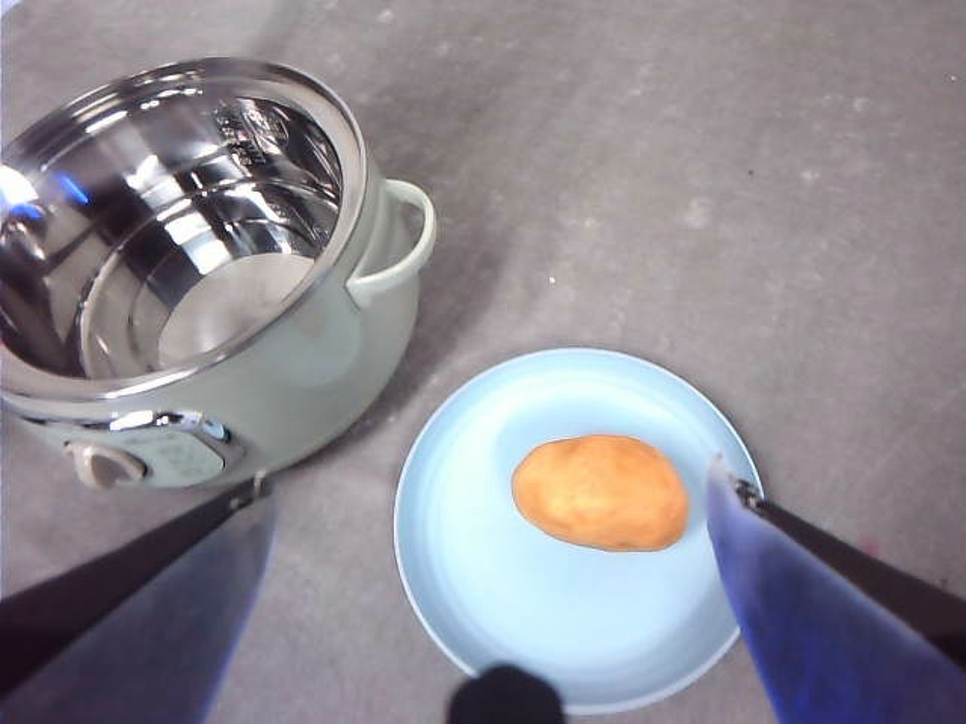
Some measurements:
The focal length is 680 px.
What is the projected distance from the fingertips to the orange-brown potato along the approach direction? Use inches.
Answer:
6.8 inches
Does the end effector need a leftward or rightward shift to align with the orange-brown potato?
Answer:
right
